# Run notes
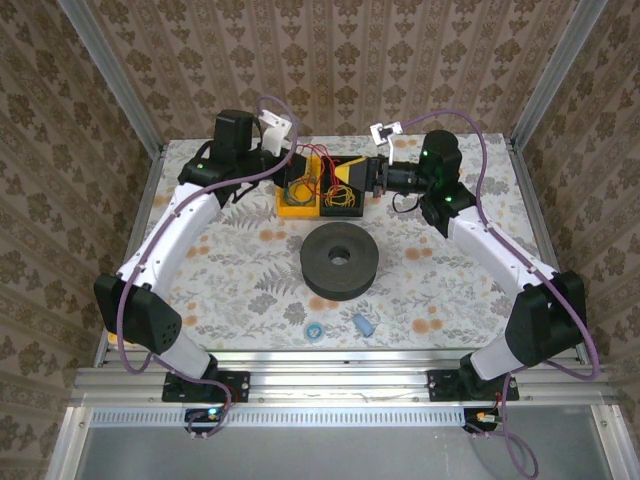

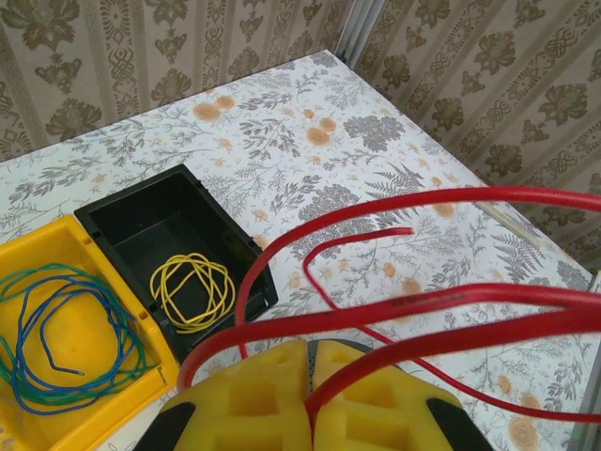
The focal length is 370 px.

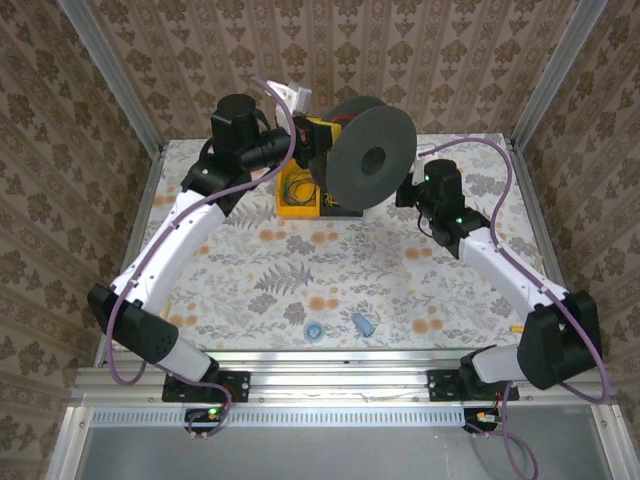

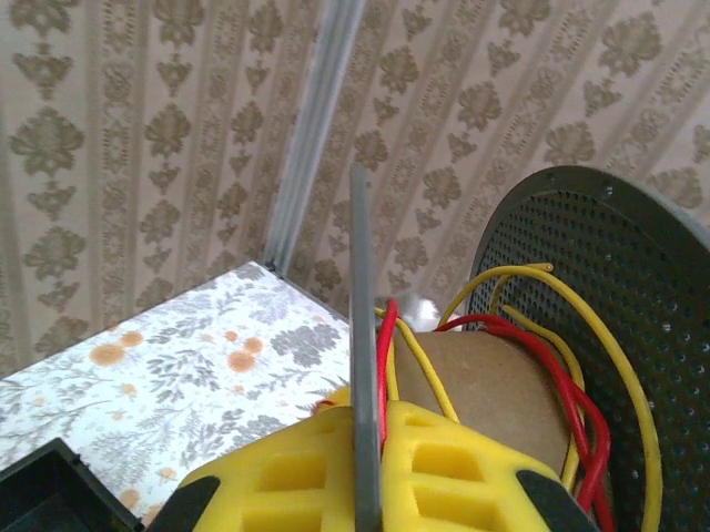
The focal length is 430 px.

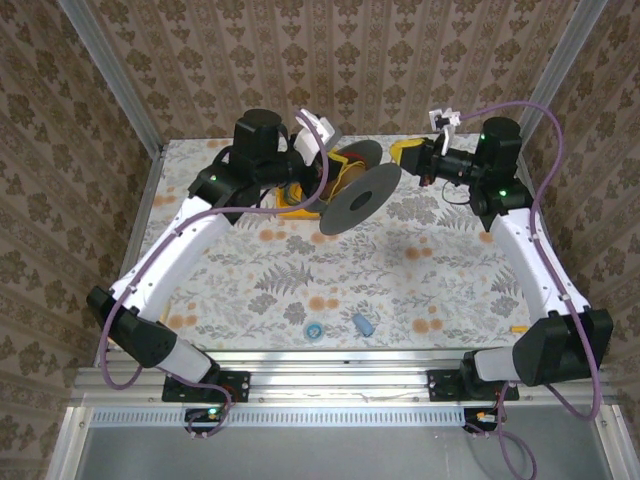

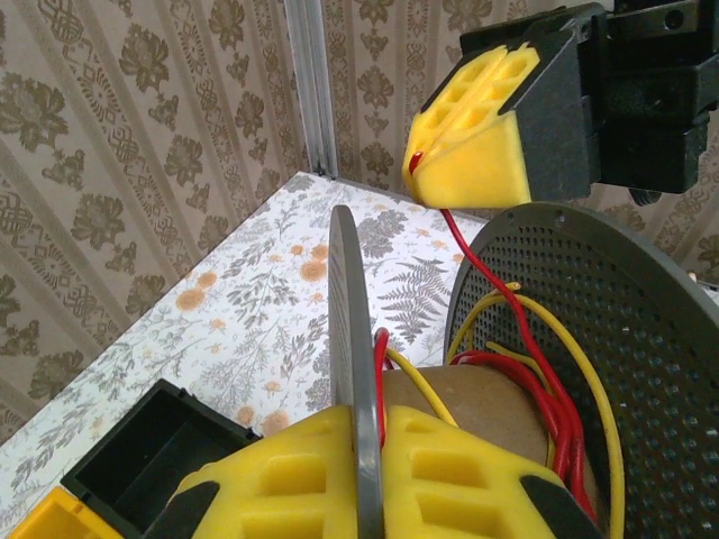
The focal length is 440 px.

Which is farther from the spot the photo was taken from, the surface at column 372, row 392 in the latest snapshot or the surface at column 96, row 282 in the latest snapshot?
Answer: the surface at column 96, row 282 in the latest snapshot
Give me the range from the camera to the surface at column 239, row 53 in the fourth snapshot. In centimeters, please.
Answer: 56.7 centimetres
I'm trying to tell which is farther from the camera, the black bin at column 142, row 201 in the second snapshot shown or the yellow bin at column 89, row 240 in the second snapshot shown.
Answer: the black bin
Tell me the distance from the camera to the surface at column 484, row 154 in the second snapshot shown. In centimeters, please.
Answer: 72.1 centimetres
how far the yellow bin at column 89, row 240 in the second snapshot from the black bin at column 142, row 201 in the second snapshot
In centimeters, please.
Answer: 7.4 centimetres
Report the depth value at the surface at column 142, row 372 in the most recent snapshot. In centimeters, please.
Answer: 55.1 centimetres
